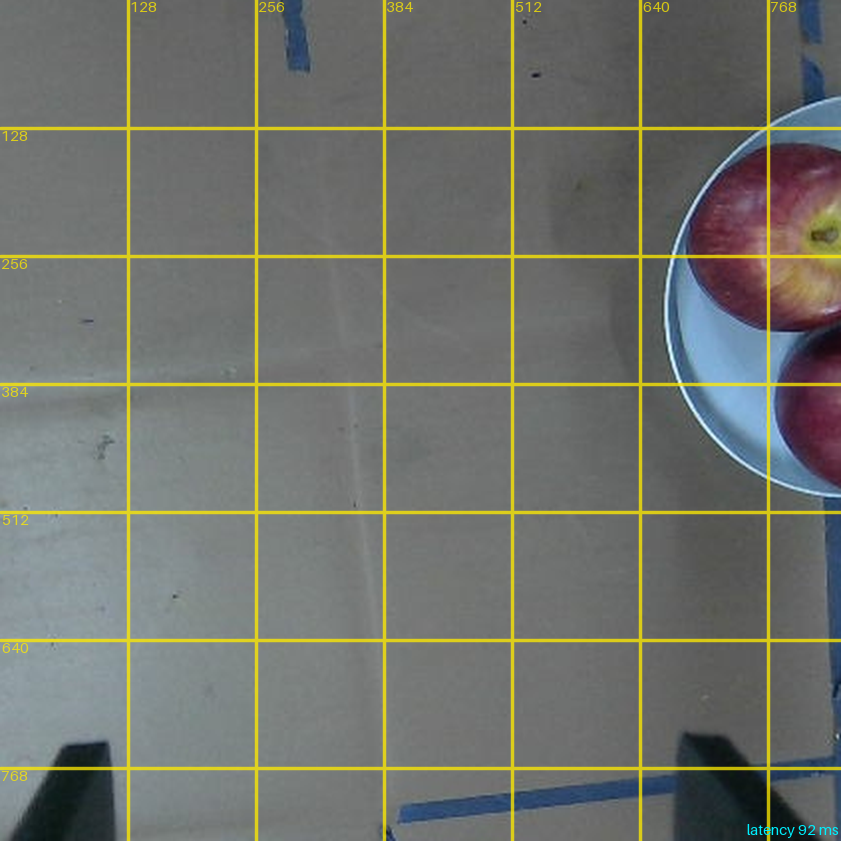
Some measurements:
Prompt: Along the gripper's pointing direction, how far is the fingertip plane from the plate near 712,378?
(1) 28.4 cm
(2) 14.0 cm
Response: 1

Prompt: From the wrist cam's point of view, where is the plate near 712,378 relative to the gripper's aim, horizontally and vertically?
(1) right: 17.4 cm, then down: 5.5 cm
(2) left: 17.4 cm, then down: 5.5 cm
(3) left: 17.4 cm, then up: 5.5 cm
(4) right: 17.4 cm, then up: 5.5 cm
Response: 4

